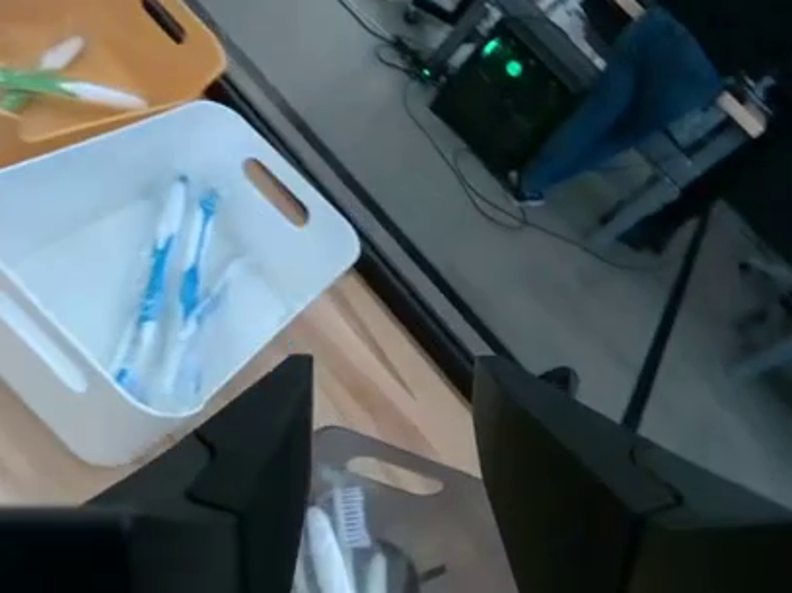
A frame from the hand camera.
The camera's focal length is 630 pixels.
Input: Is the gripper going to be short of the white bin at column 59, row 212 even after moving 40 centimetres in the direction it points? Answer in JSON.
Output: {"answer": false}
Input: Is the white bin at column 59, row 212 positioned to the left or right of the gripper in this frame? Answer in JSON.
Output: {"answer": "left"}
